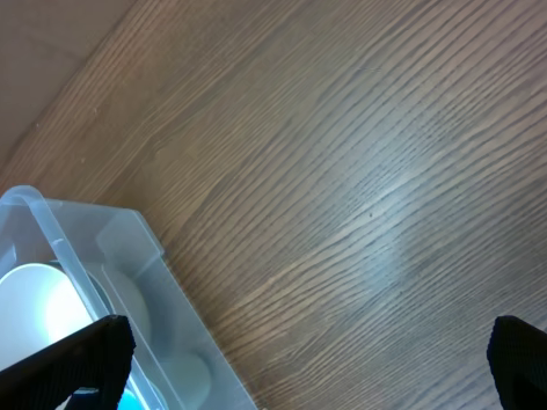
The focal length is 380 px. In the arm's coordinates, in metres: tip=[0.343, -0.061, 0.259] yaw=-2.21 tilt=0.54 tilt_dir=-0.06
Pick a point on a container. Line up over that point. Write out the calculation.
Container: at (93, 240)
Where the gripper would land: (398, 242)
Error right in the image ≈ -0.287 m
Error up in the image ≈ -0.001 m
Image right, in the arm's axes = (cos(yaw), sin(yaw)) = (cos(-2.21), sin(-2.21)) = (-0.597, -0.803)
Image up, in the arm's axes = (-sin(yaw), cos(yaw)) = (0.803, -0.597)
Move = error right * image right + error up * image up = -0.287 * (-0.597, -0.803) + (-0.001) * (0.803, -0.597) = (0.171, 0.231) m
New position = tip + move = (0.343, -0.061) + (0.171, 0.231) = (0.514, 0.170) m
Length of the move = sqrt(0.171^2 + 0.231^2) = 0.287 m
Lined up to begin with (within 0.02 m)? 0.287 >= 0.02, so no
